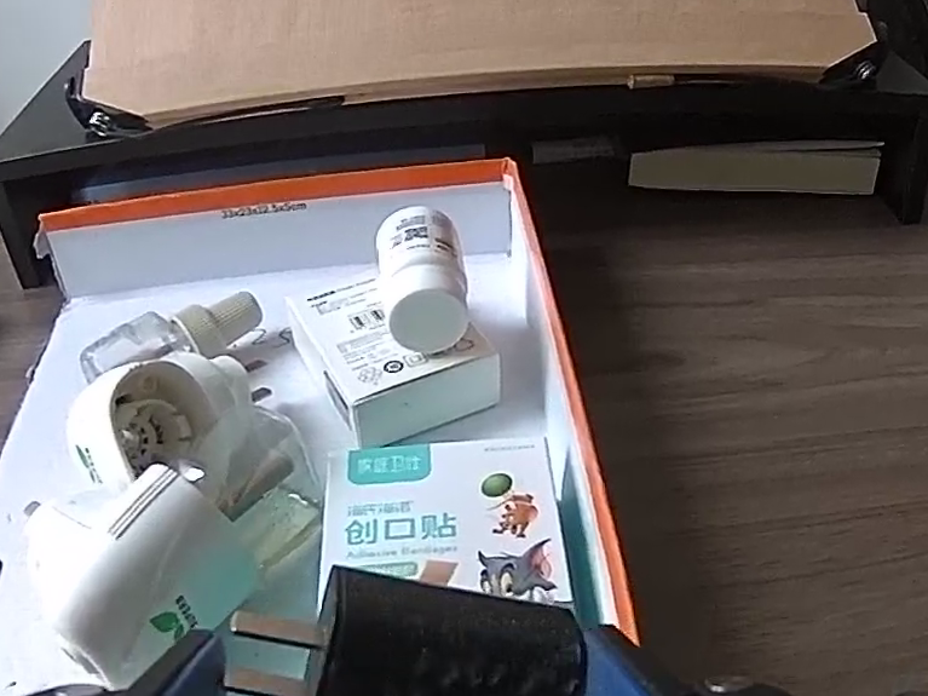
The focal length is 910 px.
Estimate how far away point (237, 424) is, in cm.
28.9
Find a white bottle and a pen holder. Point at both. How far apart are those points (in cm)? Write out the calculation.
White bottle: at (420, 251), depth ≈ 31.8 cm
Pen holder: at (897, 5), depth ≈ 47.1 cm
Difference across the image ≈ 37.8 cm
Depth difference = 47.1 - 31.8 = 15.3 cm
Straight-line distance = √(difference across the image² + depth difference²) = √(37.8² + 15.3²) = 40.8 cm
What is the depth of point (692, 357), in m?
0.35
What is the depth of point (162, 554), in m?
0.24
